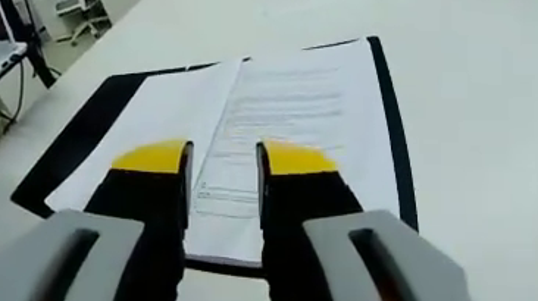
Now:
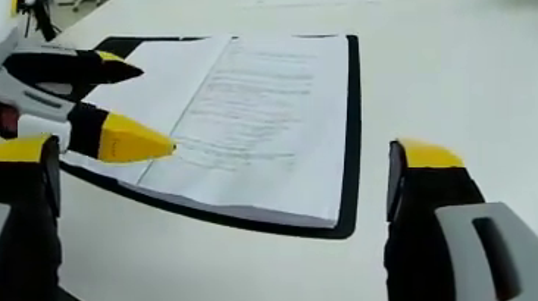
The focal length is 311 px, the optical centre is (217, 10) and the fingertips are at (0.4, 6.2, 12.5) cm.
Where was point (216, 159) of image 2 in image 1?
[252, 207]
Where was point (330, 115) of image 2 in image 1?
[368, 134]
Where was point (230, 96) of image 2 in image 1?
[254, 130]
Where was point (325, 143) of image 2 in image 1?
[371, 169]
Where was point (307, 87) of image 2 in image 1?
[337, 106]
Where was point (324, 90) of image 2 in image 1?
[356, 106]
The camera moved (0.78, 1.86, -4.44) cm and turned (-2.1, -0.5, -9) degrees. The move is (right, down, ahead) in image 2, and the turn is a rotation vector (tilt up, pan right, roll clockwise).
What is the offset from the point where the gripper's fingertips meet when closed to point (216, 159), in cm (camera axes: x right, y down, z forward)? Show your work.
Same point in image 1: (252, 207)
Lens distortion: too large to triangulate
Depth ≈ 27.4 cm
Right of the camera ≈ -0.1 cm
Down from the camera ≈ 14.3 cm
From the fingertips = (right, down, depth) - fingertips = (-0.1, 14.3, 27.4) - (0.4, 6.2, 12.5) = (-0.5, 8.1, 14.9) cm
Between the fingers? no
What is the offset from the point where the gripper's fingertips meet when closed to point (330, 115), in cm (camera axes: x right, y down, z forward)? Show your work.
Same point in image 1: (368, 134)
Lens distortion: too large to triangulate
Depth ≈ 29.7 cm
Right of the camera ≈ 11.7 cm
Down from the camera ≈ 10.9 cm
From the fingertips = (right, down, depth) - fingertips = (11.7, 10.9, 29.7) - (0.4, 6.2, 12.5) = (11.3, 4.7, 17.2) cm
Between the fingers? no
